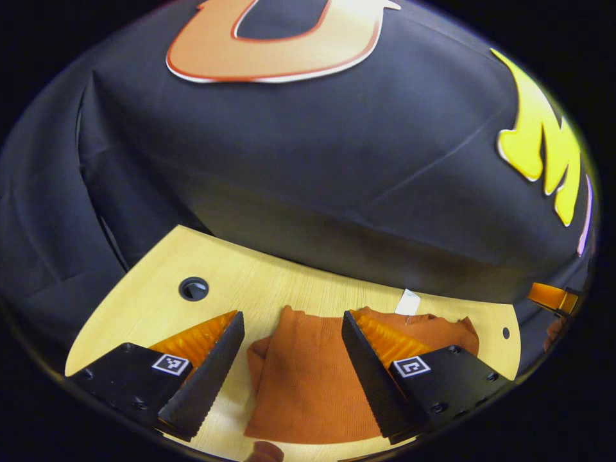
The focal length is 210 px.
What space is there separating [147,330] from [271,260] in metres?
0.265

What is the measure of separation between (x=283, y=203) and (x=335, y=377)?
0.922ft

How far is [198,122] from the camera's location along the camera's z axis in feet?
0.572

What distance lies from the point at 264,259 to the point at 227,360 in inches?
10.93

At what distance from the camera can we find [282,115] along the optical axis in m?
0.168

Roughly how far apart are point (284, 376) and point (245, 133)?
0.333 m

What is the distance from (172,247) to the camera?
1.101ft

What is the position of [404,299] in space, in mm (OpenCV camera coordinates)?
(193, 152, 355)

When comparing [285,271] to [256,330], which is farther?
[285,271]

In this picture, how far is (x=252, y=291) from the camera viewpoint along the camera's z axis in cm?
31.2

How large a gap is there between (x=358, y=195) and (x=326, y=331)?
0.748 ft

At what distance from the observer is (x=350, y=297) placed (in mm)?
340

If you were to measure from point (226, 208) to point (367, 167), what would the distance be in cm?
20.9

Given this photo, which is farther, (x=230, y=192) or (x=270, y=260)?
(x=270, y=260)

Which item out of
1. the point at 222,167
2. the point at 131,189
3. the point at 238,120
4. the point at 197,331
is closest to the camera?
the point at 197,331

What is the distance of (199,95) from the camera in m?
0.152

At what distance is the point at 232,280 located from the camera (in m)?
0.319

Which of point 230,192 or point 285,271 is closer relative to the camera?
point 230,192

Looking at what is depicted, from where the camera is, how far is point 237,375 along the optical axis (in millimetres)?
204

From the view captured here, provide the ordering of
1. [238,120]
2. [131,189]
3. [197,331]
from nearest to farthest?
[197,331] → [238,120] → [131,189]

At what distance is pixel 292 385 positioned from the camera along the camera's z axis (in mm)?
196

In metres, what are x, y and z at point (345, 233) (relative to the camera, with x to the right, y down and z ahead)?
(0.049, 0.004, 0.266)

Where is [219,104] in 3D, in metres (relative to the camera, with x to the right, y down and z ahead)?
(-0.091, -0.151, 0.162)
